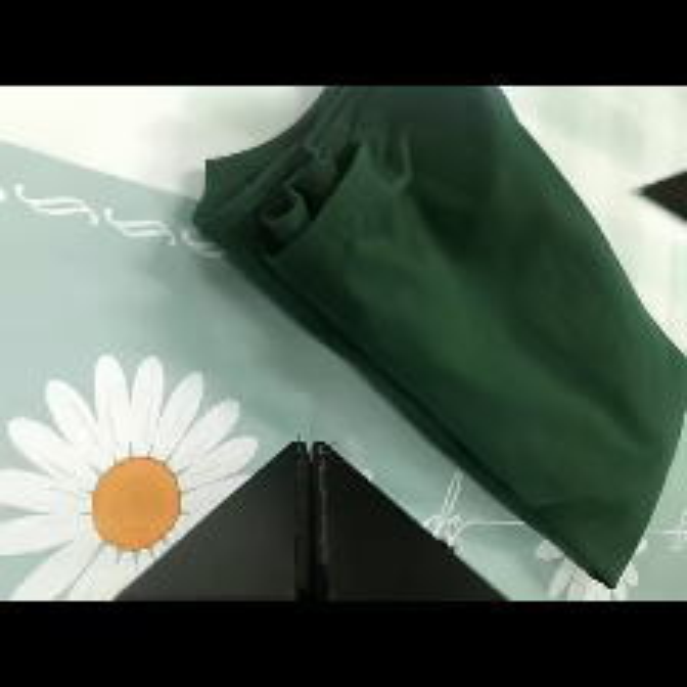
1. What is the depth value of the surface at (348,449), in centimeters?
36.3 centimeters
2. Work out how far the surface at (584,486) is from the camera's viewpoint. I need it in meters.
0.411 meters
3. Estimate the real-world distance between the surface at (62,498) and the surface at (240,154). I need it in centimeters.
16.9 centimeters
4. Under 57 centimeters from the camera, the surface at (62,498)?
Yes
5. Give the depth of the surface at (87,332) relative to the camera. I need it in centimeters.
29.2 centimeters
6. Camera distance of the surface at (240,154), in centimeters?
33.8 centimeters
